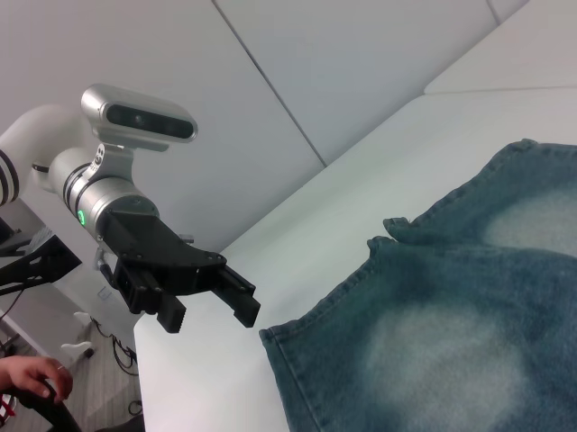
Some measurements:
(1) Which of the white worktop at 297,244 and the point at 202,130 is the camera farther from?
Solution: point at 202,130
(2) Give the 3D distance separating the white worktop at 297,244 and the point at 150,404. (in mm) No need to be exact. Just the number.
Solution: 257
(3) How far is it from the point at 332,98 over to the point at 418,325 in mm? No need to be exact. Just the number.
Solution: 525
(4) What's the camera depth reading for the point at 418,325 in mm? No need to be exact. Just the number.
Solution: 430
